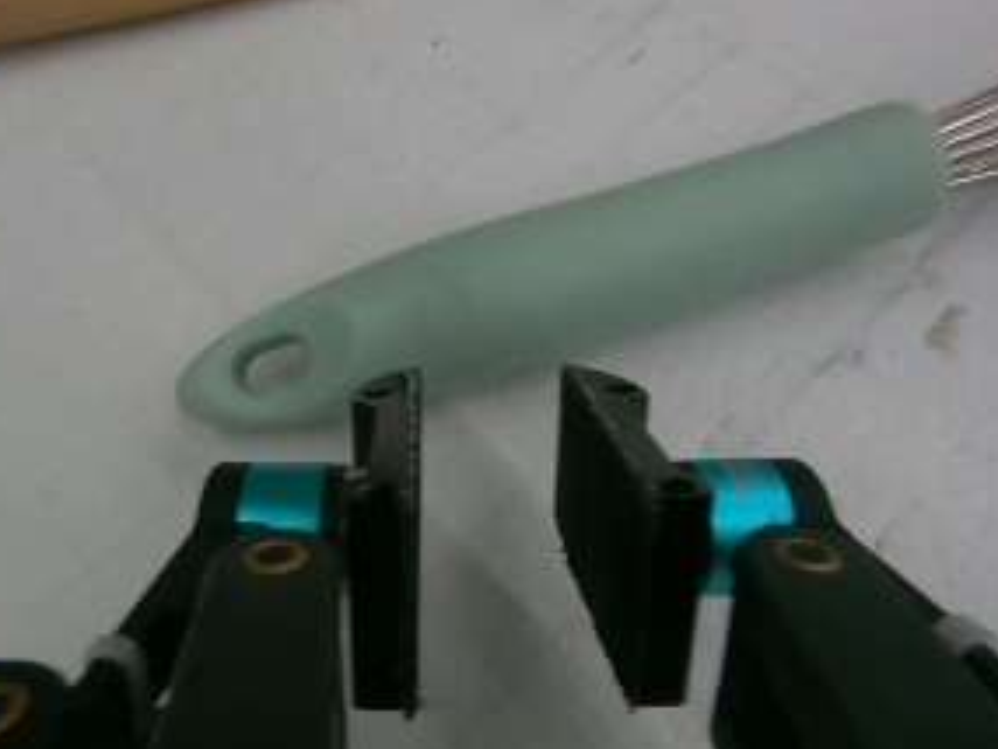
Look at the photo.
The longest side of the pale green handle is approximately 12.9 centimetres.
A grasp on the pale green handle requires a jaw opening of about 2.3 centimetres.
